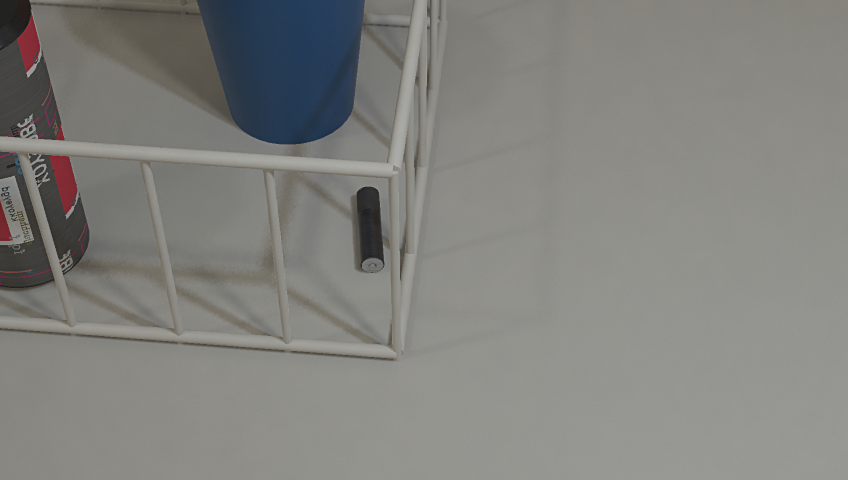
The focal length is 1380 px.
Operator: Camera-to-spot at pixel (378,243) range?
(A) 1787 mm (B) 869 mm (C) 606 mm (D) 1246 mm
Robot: C
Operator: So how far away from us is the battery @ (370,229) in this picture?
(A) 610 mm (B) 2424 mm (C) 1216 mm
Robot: A
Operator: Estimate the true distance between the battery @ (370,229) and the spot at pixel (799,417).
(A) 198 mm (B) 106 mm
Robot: A
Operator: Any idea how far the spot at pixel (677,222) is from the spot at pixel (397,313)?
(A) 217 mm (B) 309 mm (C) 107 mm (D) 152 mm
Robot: D
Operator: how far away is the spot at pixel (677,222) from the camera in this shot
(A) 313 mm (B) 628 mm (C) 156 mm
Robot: B
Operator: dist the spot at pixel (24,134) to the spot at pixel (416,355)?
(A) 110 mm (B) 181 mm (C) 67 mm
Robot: B
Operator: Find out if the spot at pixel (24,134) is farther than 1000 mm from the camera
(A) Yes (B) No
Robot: B
